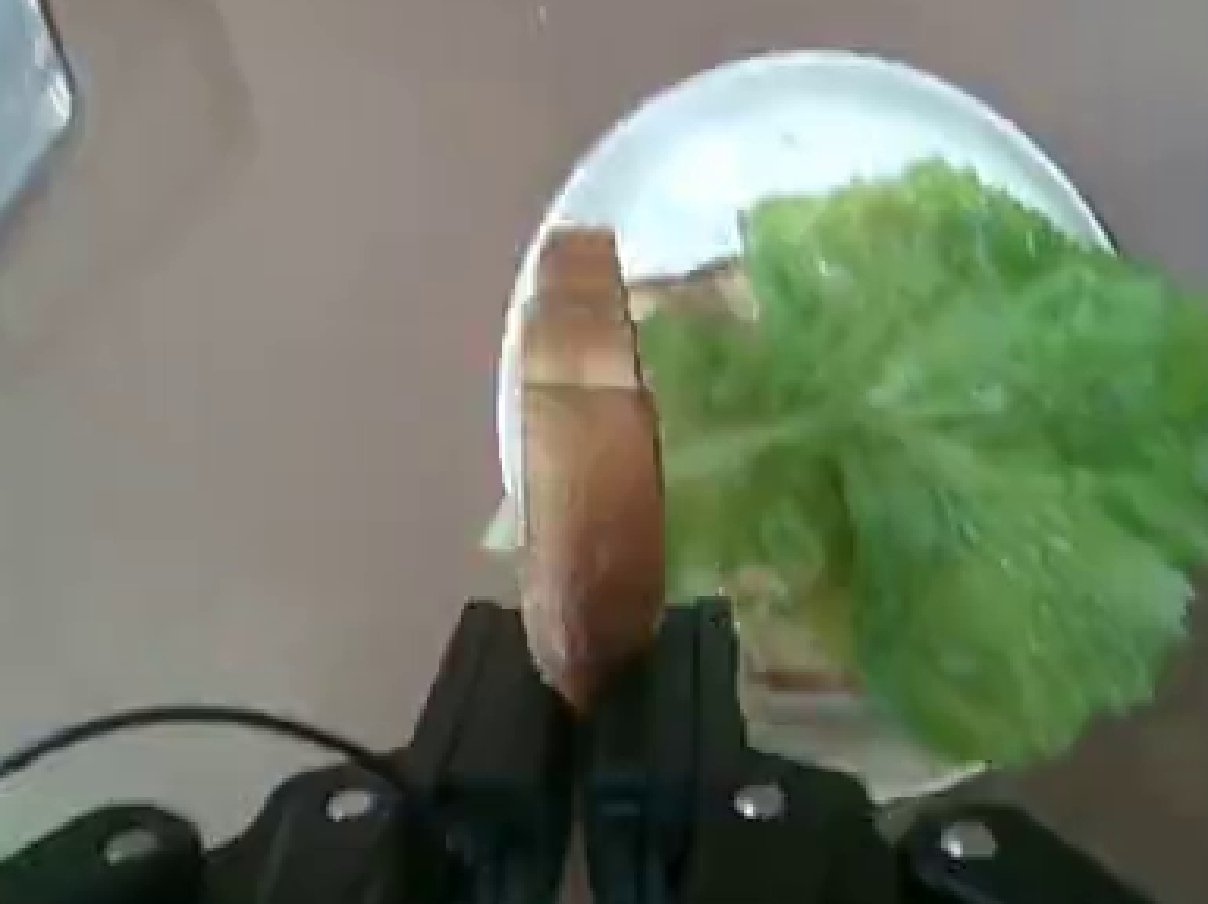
Give me the width of the lettuce, please. Report lengths in inches. A rough figure will do. Answer: about 5 inches
